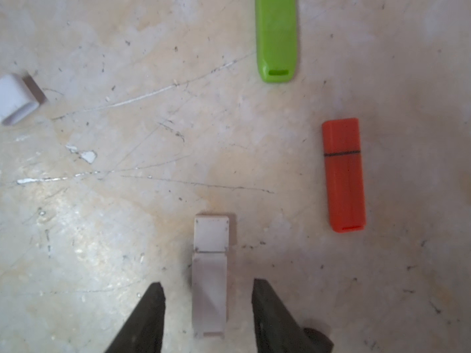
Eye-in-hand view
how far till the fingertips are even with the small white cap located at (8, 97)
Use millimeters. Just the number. 46
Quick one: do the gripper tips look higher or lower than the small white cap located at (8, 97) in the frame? Lower.
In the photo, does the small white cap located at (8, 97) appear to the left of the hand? Yes.
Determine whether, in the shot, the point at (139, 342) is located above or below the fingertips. Below.
